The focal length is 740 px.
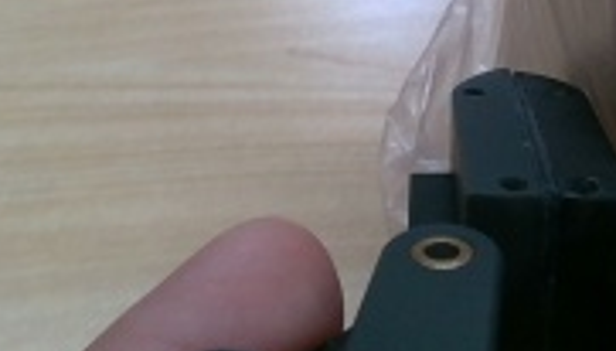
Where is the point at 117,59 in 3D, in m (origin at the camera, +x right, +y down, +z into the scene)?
(-0.057, -0.036, 0.238)

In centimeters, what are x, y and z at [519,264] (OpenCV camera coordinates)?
(2.3, 1.0, 8.0)

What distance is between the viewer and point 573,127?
0.093 meters

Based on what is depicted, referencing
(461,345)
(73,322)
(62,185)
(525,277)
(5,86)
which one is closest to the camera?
(461,345)

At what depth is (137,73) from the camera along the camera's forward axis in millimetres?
235

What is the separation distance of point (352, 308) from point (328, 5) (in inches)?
4.42

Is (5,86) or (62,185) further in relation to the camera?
(5,86)

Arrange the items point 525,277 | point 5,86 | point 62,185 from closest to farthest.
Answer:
point 525,277
point 62,185
point 5,86

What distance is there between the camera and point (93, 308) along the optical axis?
0.190m

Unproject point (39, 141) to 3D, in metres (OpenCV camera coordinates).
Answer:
(-0.072, -0.010, 0.219)

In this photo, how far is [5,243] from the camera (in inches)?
7.89

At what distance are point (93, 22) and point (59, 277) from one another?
91mm

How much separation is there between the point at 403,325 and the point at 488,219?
0.073 feet

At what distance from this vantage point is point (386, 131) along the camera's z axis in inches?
8.42

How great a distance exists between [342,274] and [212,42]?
93 mm

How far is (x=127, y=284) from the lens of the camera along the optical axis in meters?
0.193

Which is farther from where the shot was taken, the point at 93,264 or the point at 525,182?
the point at 93,264

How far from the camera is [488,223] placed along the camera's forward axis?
0.080 m

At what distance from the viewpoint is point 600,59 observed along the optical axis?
4.20 inches

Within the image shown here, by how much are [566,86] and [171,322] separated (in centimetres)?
7.4

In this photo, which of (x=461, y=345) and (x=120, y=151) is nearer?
(x=461, y=345)

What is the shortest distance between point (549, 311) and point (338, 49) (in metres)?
0.171

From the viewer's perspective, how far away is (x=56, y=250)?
7.82 inches
